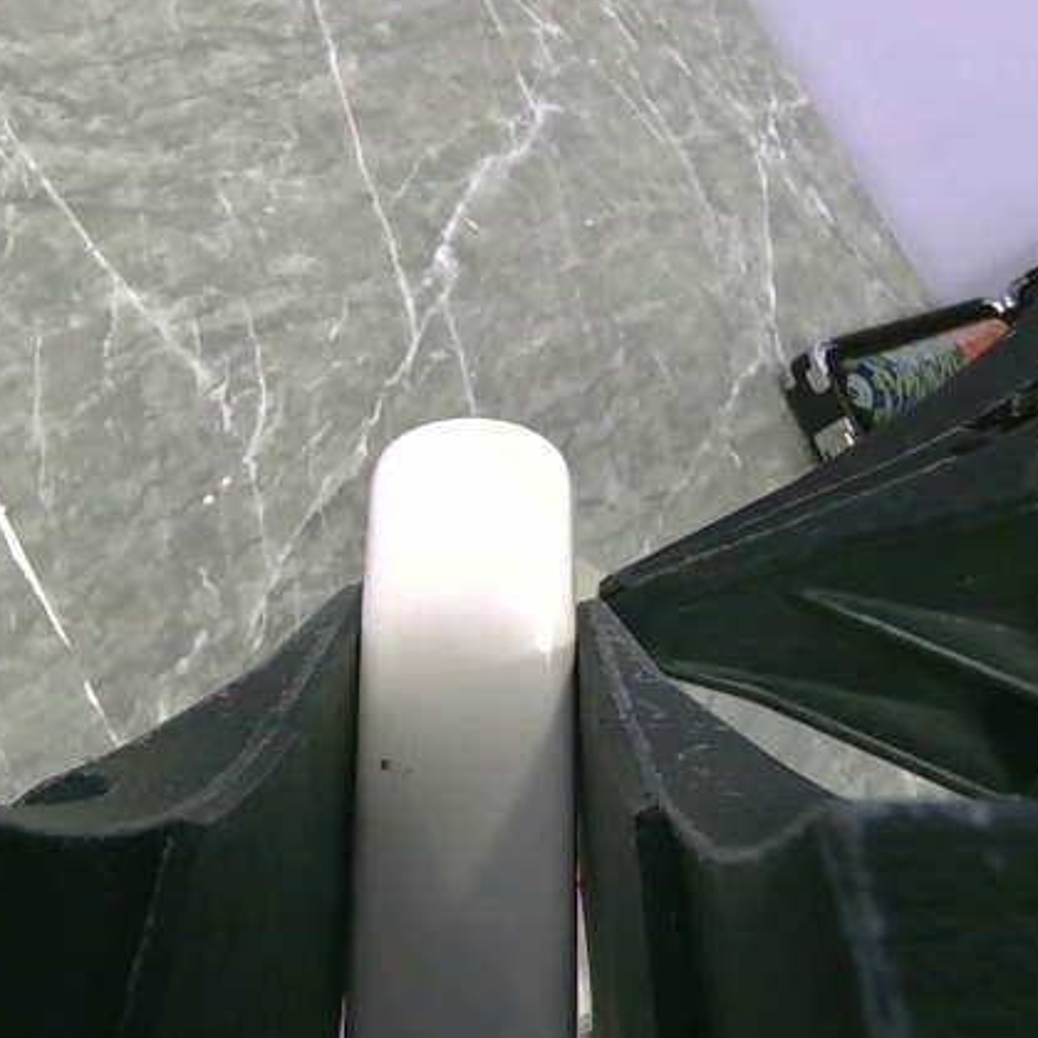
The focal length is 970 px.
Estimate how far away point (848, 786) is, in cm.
47.7
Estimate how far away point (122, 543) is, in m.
0.355
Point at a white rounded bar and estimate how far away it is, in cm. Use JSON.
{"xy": [462, 964], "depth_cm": 11.2}
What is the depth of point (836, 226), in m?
0.654
